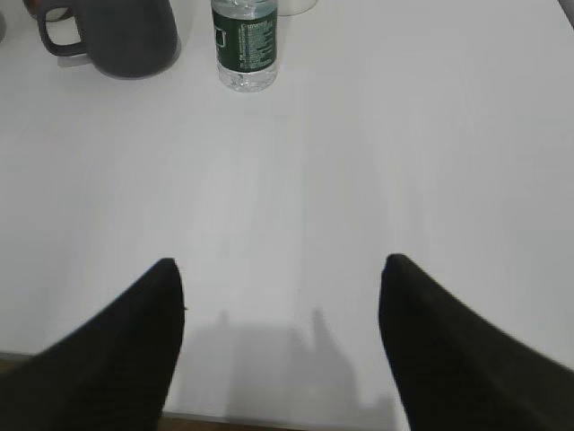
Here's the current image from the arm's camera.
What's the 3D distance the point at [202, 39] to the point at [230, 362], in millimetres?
324 mm.
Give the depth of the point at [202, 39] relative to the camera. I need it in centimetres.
45.3 cm.
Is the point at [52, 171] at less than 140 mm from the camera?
No.
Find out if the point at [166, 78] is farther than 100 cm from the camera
No.
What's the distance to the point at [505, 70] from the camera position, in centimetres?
43.4 cm.
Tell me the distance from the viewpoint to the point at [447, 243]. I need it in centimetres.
32.1 cm.
